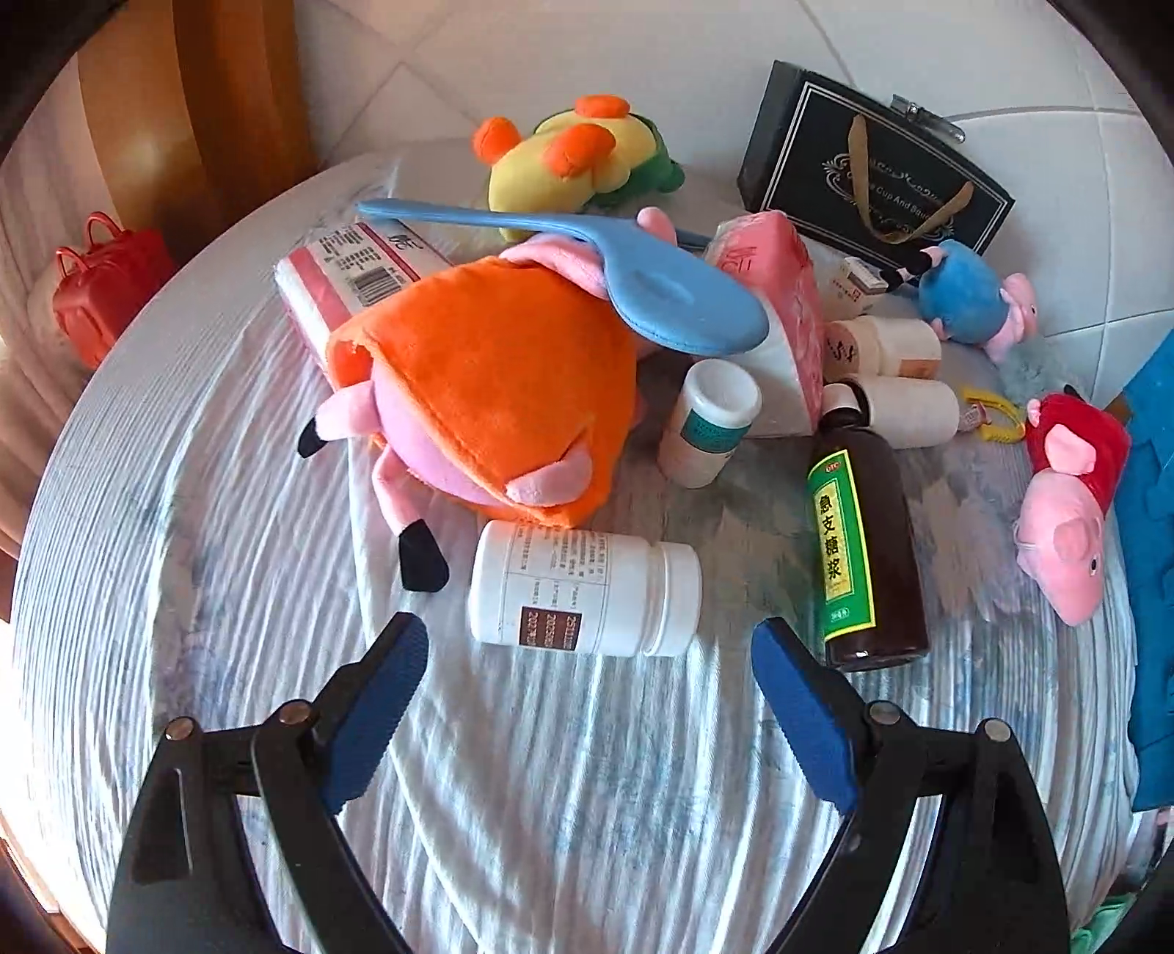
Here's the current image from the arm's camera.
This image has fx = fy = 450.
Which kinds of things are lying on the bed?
Plush toys, bottles, tissue packs, a spoon-shaped item, a black gift box

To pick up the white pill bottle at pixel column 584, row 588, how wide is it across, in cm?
Best guess: 4.2 cm.

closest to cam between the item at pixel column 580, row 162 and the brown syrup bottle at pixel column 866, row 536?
That would be the brown syrup bottle.

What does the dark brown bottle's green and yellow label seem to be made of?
Paper

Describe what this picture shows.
A two-jawed gripper reaches over a bed with a striped cover, where soft toys, medicine containers and other household items are gathered near a pale padded headboard.

